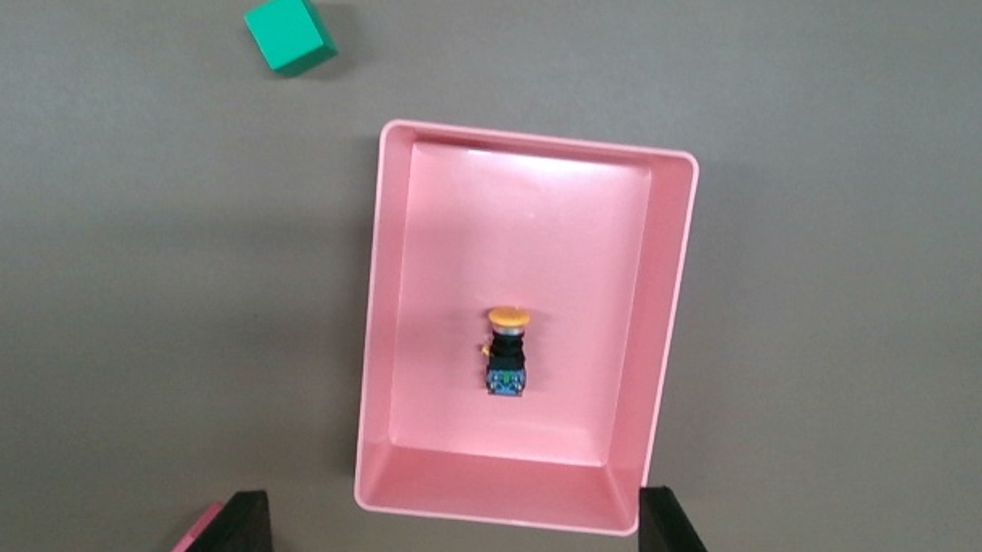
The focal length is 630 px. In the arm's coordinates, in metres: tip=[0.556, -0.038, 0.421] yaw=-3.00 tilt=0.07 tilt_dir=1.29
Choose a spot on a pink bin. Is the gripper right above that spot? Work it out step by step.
Pink bin: pixel (562, 228)
Going straight down, the gripper lands at: (493, 252)
Offset right in the picture: about 0.065 m
Offset up in the picture: about 0.022 m
Picture right, in the arm's axes = (cos(yaw), sin(yaw)) = (cos(-3.00), sin(-3.00)) = (-0.990, -0.141)
Picture up, in the arm's axes = (-sin(yaw), cos(yaw)) = (0.141, -0.990)
Move = offset right * picture right + offset up * picture up = 0.065 * (-0.990, -0.141) + 0.022 * (0.141, -0.990) = (-0.061, -0.031) m
New position = tip + move = (0.556, -0.038) + (-0.061, -0.031) = (0.495, -0.069) m
Length of the move = sqrt((-0.061)^2 + (-0.031)^2) = 0.068 m
Lined up (within 0.02 m)? 0.068 >= 0.02, so no
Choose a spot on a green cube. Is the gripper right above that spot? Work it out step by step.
Green cube: pixel (289, 33)
Going straight down, the gripper lands at: (493, 252)
Offset right in the picture: about -0.160 m
Offset up in the picture: about 0.189 m
Picture right, in the arm's axes = (cos(yaw), sin(yaw)) = (cos(-3.00), sin(-3.00)) = (-0.990, -0.141)
Picture up, in the arm's axes = (-sin(yaw), cos(yaw)) = (0.141, -0.990)
Move = offset right * picture right + offset up * picture up = -0.160 * (-0.990, -0.141) + 0.189 * (0.141, -0.990) = (0.185, -0.165) m
New position = tip + move = (0.556, -0.038) + (0.185, -0.165) = (0.741, -0.203) m
Length of the move = sqrt(0.185^2 + (-0.165)^2) = 0.248 m
Lined up (within 0.02 m)? 0.248 >= 0.02, so no
